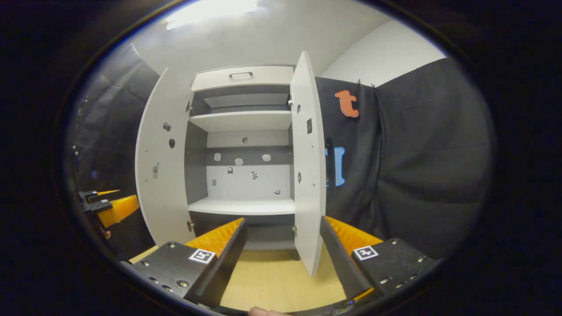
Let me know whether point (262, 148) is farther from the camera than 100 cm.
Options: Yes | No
No
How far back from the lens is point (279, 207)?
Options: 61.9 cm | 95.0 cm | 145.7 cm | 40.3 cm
61.9 cm
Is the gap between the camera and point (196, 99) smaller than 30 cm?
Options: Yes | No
No
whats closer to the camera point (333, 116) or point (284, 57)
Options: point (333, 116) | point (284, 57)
point (333, 116)
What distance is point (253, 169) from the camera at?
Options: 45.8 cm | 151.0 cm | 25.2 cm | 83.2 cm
83.2 cm
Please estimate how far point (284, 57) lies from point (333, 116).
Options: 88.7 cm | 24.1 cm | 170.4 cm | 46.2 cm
170.4 cm
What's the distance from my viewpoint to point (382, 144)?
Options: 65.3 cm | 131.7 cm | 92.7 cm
92.7 cm
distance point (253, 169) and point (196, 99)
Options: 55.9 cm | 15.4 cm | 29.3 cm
55.9 cm
